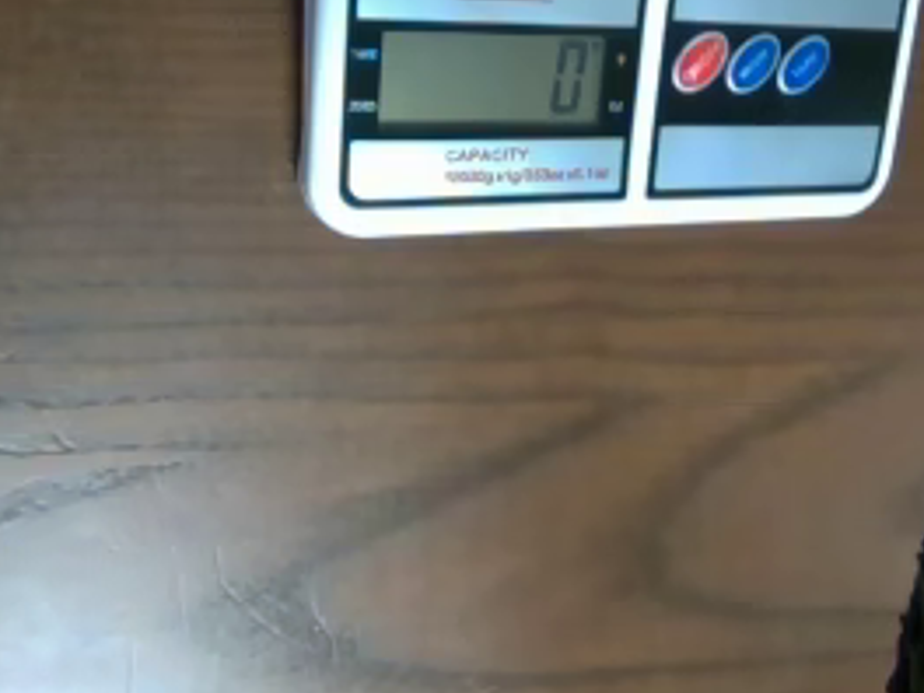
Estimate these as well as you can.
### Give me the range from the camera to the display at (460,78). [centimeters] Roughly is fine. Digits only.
24

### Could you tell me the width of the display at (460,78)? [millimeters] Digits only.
18

